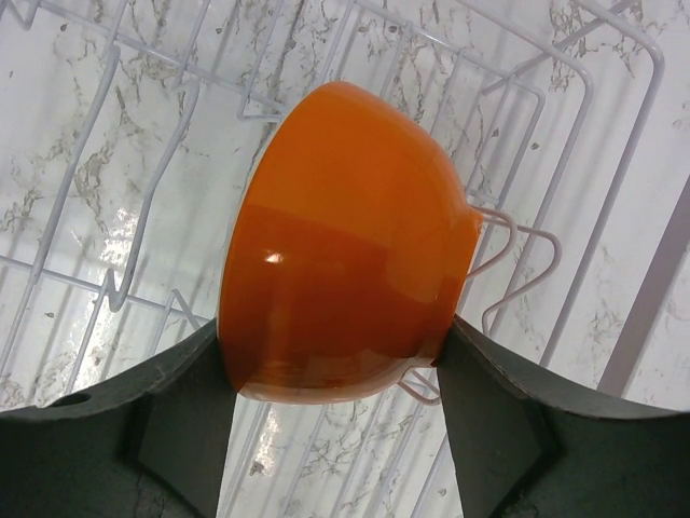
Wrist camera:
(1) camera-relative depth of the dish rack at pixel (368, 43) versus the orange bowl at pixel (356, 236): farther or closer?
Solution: farther
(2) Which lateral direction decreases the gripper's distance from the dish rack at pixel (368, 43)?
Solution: right
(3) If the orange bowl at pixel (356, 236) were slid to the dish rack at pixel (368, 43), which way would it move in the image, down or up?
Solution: up
